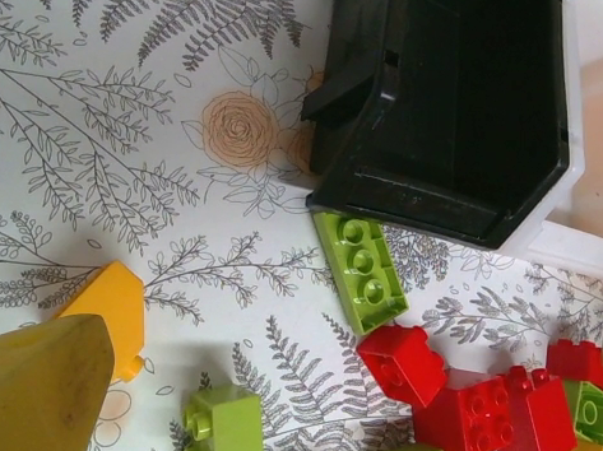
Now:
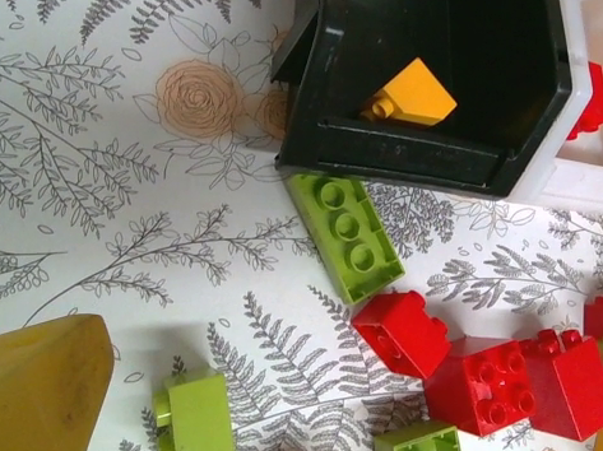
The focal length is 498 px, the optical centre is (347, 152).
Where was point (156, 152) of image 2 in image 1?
[198, 177]
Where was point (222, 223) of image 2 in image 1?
[252, 249]
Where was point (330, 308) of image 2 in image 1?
[339, 335]
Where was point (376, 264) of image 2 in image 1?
[385, 298]
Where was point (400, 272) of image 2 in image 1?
[405, 307]
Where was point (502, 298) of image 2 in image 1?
[482, 335]
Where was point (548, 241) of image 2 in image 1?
[523, 285]
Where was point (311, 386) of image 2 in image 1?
[318, 407]
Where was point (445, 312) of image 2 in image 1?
[436, 345]
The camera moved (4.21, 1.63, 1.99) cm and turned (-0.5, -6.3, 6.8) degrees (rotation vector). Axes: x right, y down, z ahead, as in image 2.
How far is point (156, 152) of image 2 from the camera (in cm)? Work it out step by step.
Match in image 1: (198, 177)
Lens distortion: small
Corrected for the turn = (198, 177) rotated by (0.5, 6.3, -6.8) degrees = (260, 186)
Shift in x = 260 - 156 = 104 px
Pixels from centre = 260 - 347 = -87 px
Depth = (focal length * move right - pixels from centre * move ahead) / shift = (498 * 4.21 - (-87) * 1.99) / 104 = (2096.58 - (-173.13)) / 104 = 2269.71 / 104 = 21.8 cm
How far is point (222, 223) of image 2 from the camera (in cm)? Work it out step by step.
Match in image 1: (252, 249)
Lens distortion: small
Corrected for the turn = (252, 249) rotated by (0.5, 6.3, -6.8) degrees = (319, 250)
Shift in x = 319 - 222 = 97 px
Pixels from centre = 319 - 347 = -28 px
Depth = (focal length * move right - pixels from centre * move ahead) / shift = (498 * 4.21 - (-28) * 1.99) / 97 = (2096.58 - (-55.72)) / 97 = 2152.3 / 97 = 22.2 cm
